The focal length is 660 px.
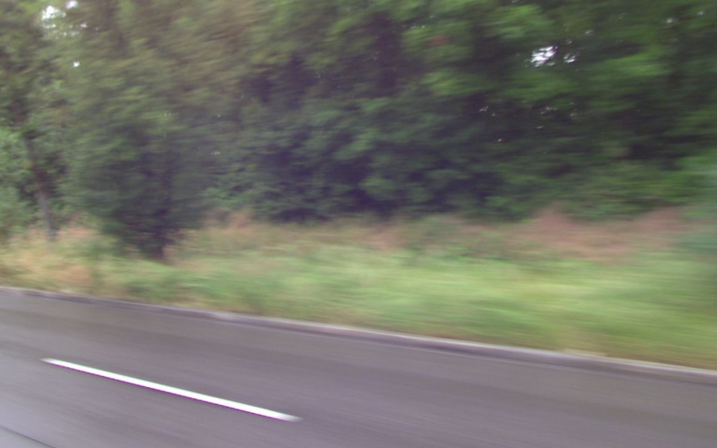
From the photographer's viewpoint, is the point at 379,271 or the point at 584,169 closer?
the point at 379,271

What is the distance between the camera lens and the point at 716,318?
7.07 meters

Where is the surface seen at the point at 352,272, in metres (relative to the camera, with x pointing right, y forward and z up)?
(-0.10, 9.01, -0.63)

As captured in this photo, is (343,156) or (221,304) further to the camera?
(343,156)

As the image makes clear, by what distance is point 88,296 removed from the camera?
11.1 metres

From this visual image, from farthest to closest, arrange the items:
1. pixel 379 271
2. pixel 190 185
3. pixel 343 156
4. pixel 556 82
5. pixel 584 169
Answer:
pixel 343 156 → pixel 584 169 → pixel 556 82 → pixel 190 185 → pixel 379 271

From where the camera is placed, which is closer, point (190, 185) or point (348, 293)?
point (348, 293)

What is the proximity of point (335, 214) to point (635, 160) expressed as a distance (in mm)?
7162

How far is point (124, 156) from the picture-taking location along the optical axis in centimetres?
1056

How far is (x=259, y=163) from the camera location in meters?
18.8

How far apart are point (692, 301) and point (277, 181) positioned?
12750 mm

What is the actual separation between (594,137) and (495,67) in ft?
9.53

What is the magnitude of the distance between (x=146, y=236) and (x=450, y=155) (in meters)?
7.45

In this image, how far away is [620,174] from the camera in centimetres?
1504

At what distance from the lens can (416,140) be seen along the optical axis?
16366 mm

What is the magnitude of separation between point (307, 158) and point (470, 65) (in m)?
5.26

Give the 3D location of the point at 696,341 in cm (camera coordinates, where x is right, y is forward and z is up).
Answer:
(304, 672, -104)

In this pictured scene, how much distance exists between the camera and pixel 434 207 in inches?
690

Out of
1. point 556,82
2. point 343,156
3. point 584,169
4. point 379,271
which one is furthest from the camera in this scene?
point 343,156

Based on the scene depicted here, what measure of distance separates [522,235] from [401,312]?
253 inches

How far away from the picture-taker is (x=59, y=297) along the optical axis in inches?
444

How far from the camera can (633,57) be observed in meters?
13.7

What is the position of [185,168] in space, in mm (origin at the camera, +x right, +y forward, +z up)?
(-3067, 11408, 953)
